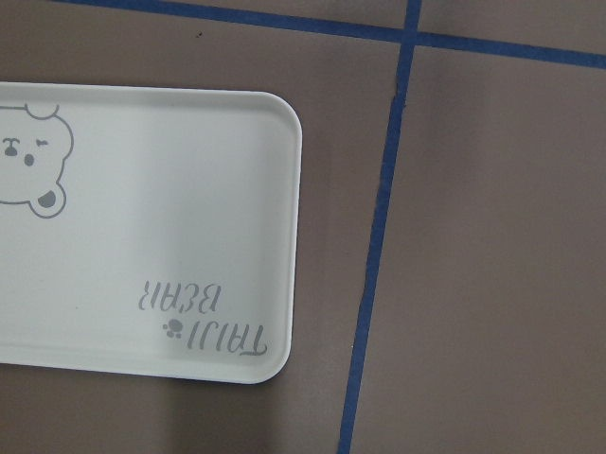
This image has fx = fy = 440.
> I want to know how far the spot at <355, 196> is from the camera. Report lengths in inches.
13.3in
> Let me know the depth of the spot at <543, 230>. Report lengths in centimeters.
33.1cm
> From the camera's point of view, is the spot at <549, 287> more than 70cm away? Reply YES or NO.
NO
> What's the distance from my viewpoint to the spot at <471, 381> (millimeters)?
340mm
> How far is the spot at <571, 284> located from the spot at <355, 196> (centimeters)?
17.7cm
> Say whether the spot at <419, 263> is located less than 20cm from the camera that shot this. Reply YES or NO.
NO
